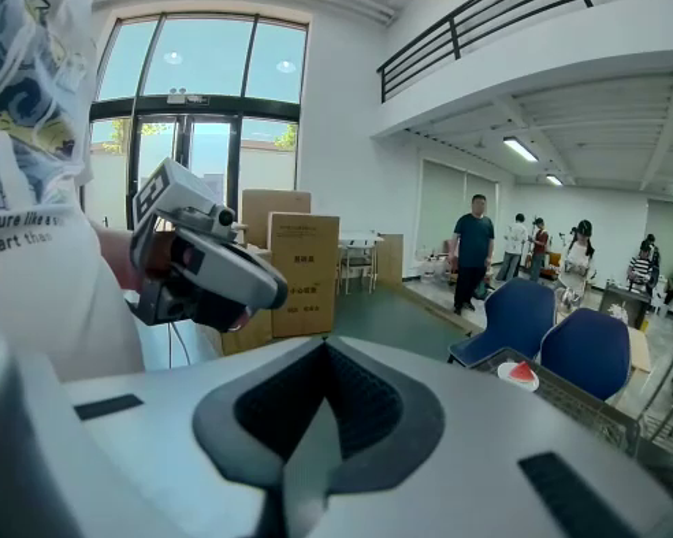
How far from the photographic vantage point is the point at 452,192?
3783 millimetres

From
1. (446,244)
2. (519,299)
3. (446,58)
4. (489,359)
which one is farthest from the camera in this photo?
(446,244)

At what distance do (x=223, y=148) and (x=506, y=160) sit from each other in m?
5.546

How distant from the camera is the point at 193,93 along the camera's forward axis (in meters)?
1.889

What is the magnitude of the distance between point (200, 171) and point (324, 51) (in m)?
2.654

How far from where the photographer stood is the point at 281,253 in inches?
58.12

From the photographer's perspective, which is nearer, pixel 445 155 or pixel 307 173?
pixel 307 173

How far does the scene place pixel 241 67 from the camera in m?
1.975

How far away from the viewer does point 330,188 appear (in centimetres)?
290.9

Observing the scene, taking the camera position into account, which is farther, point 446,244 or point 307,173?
point 446,244

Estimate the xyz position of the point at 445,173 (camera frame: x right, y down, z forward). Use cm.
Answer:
(220.1, -186.1, 359.5)

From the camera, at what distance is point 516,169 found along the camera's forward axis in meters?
3.816

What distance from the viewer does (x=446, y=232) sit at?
13.211 feet

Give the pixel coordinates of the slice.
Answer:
(521, 373)

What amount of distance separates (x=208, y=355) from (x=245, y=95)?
3.213 m

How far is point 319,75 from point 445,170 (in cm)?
291.7

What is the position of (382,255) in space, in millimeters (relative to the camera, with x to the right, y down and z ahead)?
(769, -222, 3430)

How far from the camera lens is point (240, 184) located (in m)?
2.624
